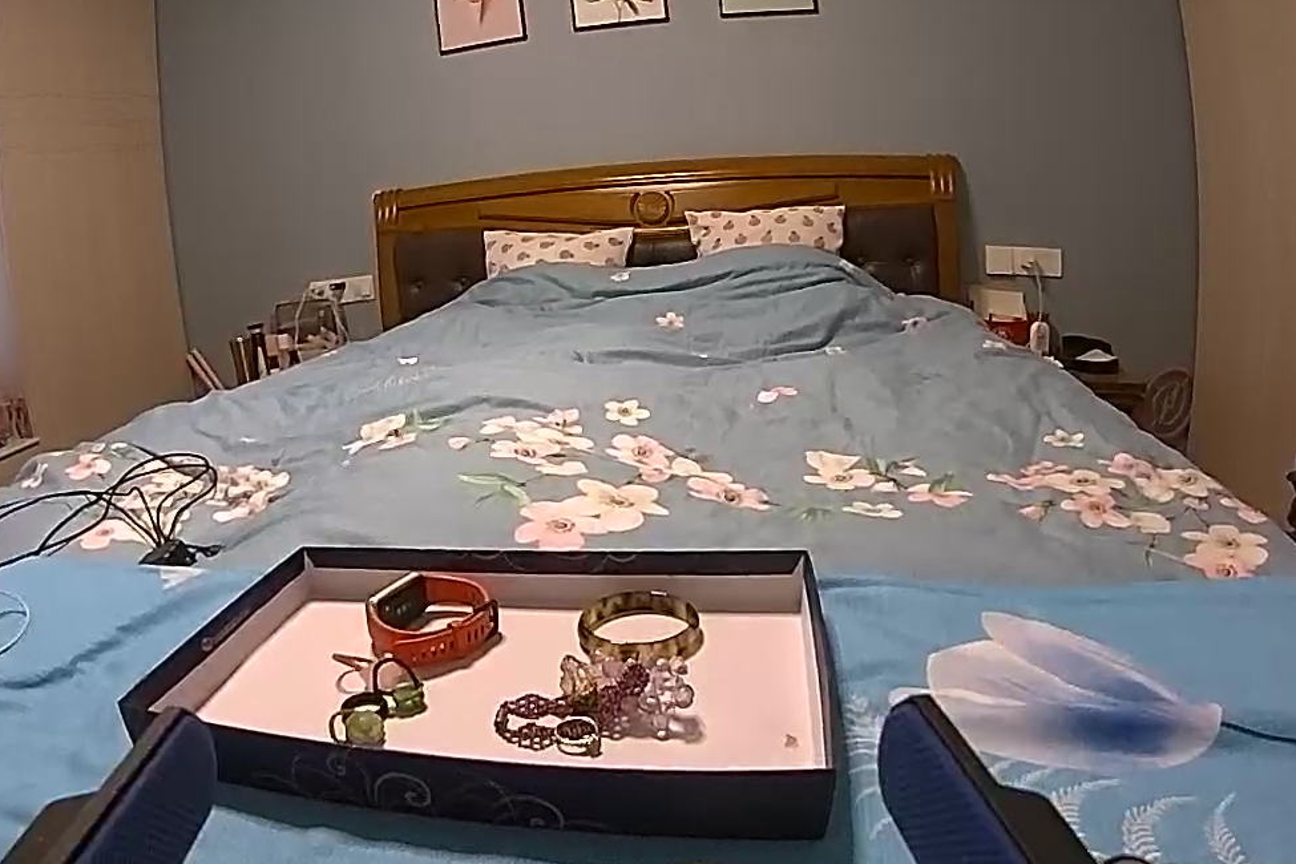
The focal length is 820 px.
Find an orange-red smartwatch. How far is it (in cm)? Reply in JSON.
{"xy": [415, 596], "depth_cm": 44.5}
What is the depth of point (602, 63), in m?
2.258
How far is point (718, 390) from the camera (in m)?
1.268
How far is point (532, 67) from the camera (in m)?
2.322
